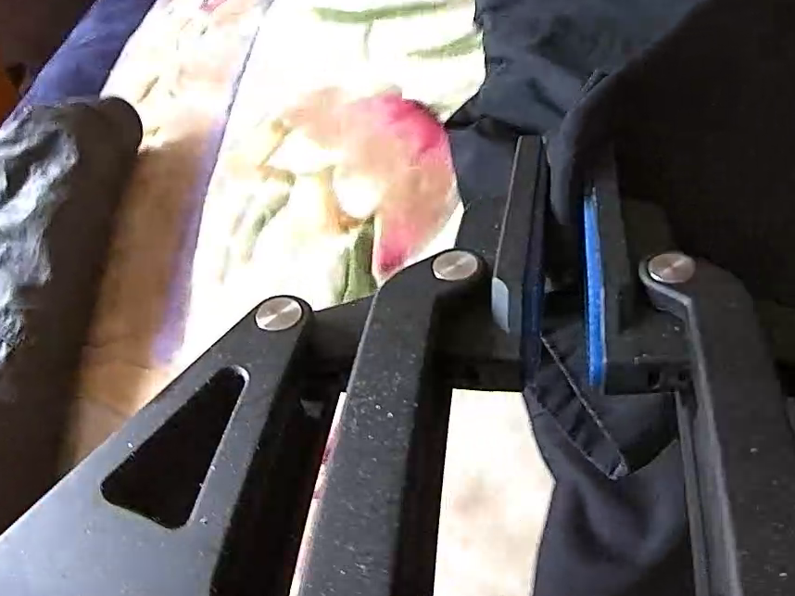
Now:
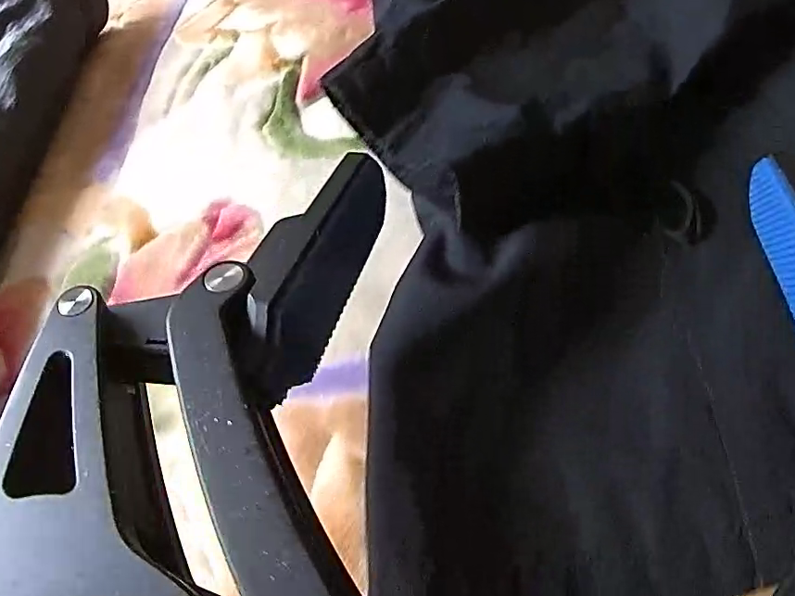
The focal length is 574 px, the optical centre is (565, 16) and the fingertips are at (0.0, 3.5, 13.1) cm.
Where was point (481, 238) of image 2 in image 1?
[629, 499]
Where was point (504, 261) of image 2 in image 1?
[659, 534]
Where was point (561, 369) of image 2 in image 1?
out of view
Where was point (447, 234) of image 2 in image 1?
[585, 493]
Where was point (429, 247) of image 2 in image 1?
[566, 502]
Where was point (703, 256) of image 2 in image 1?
out of view
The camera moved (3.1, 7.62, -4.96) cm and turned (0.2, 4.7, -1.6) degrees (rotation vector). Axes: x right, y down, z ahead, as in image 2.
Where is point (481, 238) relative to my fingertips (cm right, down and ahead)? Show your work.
Match in image 1: (629, 499)
Lens distortion: too large to triangulate
Depth ≈ 18.2 cm
Right of the camera ≈ -2.9 cm
Down from the camera ≈ 7.5 cm
Offset = (right, down, depth) - fingertips = (-2.9, 7.5, 18.2) - (0.0, 3.5, 13.1) = (-2.9, 4.0, 5.1) cm
Between the fingers? no
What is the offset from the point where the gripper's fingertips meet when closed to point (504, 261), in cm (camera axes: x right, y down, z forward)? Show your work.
Match in image 1: (659, 534)
Lens distortion: too large to triangulate
Depth ≈ 17.1 cm
Right of the camera ≈ -2.0 cm
Down from the camera ≈ 7.8 cm
Offset = (right, down, depth) - fingertips = (-2.0, 7.8, 17.1) - (0.0, 3.5, 13.1) = (-2.0, 4.3, 4.0) cm
Between the fingers? no
